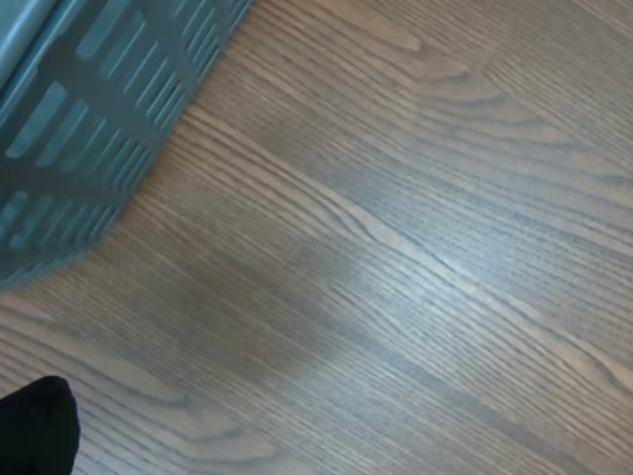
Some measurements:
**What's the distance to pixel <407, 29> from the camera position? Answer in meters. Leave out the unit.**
0.397

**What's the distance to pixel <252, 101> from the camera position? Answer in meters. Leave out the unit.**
0.393

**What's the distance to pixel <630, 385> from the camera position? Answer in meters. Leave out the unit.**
0.394

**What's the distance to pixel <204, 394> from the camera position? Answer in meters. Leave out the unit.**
0.388

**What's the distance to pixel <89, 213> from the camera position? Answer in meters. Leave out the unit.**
0.293

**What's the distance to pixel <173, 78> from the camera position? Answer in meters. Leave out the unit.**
0.287

